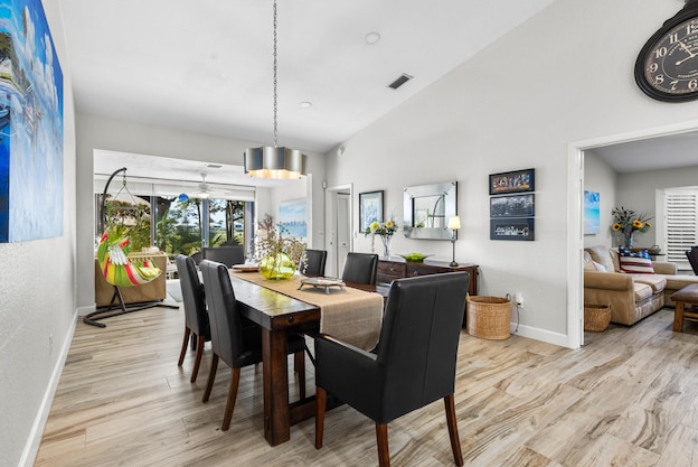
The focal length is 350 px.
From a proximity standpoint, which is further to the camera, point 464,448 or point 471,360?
point 471,360

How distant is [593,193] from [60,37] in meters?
7.00

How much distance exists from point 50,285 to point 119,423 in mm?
1000

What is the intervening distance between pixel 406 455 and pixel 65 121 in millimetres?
3805

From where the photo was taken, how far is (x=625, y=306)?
4.08m

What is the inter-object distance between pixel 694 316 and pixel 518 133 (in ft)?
9.42

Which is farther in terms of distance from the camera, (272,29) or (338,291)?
(272,29)

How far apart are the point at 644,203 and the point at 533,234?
429 cm

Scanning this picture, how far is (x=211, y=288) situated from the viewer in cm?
217

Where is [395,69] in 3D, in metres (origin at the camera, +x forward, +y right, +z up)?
(4.29, 0.57, 2.00)

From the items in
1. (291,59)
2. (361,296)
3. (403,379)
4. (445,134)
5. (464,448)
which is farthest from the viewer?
(445,134)

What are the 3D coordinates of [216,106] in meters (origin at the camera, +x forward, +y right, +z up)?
(4.68, -1.77, 1.69)

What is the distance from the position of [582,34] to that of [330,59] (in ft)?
8.20

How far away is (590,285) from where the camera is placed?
4.32m

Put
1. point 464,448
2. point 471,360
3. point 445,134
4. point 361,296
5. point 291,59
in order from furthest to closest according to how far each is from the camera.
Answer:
point 445,134, point 291,59, point 471,360, point 361,296, point 464,448

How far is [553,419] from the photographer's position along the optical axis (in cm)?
219

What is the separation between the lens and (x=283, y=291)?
8.01 feet

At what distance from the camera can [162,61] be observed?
3.62 meters

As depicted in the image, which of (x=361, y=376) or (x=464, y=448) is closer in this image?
(x=361, y=376)

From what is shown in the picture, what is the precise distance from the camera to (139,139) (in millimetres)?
4888

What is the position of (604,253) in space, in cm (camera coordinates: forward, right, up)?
(525, 384, -30)

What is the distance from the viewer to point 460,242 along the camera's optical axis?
14.7 feet

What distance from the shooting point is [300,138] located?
6049mm
